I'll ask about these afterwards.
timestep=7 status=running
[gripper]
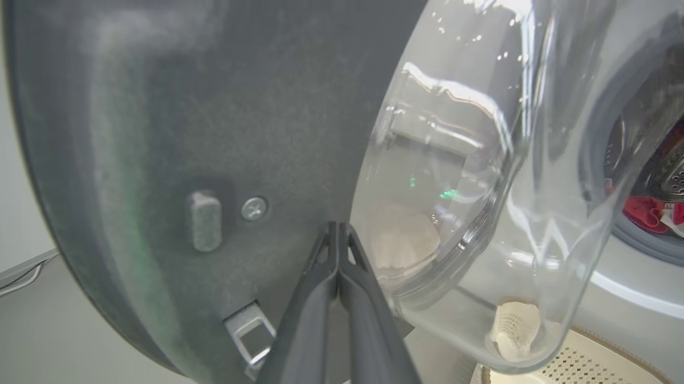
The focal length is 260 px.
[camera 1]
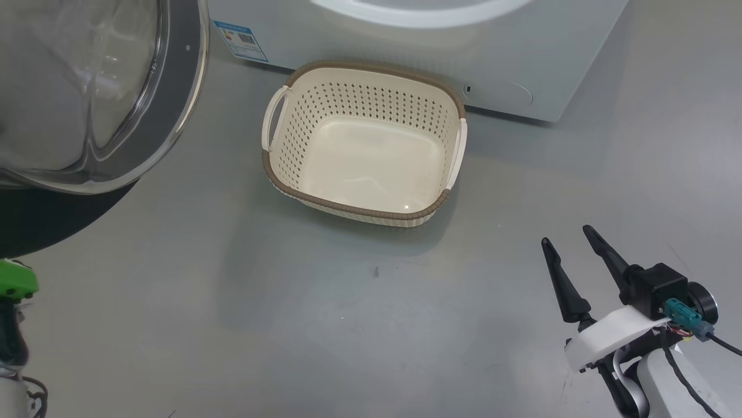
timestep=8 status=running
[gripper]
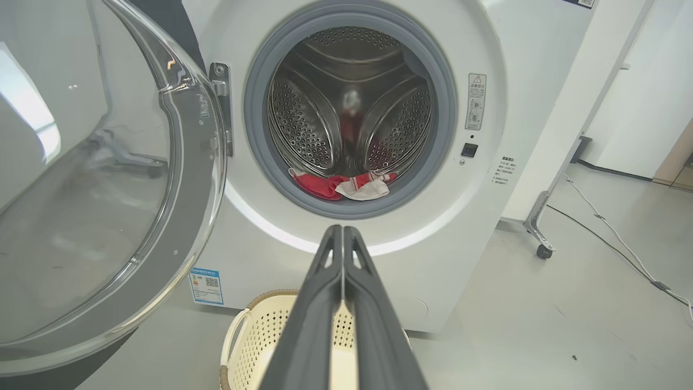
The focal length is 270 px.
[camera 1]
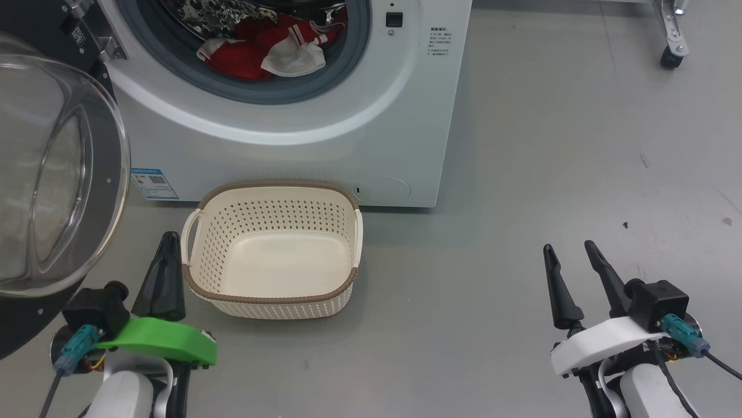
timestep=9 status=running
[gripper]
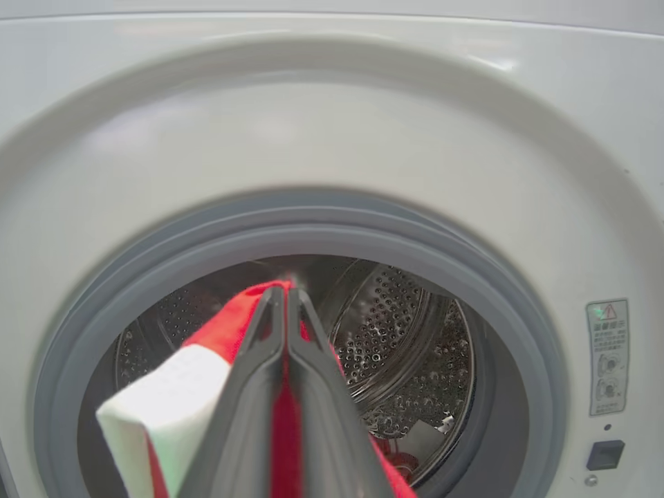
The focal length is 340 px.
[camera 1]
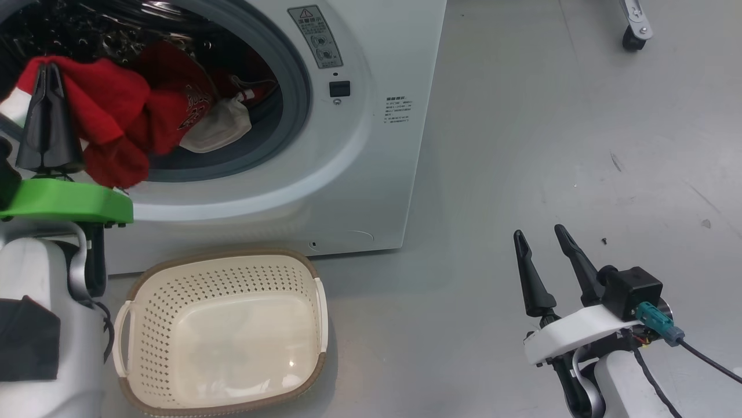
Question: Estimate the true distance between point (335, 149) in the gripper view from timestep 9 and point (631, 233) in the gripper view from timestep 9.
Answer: I get 7.0 in.

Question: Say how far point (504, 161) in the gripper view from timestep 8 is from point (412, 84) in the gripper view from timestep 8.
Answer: I get 8.2 in.

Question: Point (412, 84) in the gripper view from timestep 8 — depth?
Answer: 18.6 in from the camera.

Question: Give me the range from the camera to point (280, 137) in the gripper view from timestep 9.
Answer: 6.9 in, roughly.

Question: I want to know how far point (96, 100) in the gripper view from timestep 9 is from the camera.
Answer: 6.1 in from the camera.

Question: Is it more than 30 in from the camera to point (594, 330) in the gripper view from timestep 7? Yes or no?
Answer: no

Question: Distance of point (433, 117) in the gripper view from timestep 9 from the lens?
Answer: Maybe 7.4 in.

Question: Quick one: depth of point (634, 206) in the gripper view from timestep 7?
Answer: Close to 14.5 in.

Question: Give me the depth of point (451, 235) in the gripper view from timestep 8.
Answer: Approximately 20.7 in.

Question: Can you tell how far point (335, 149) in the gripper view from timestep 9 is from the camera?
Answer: Roughly 7.1 in from the viewpoint.

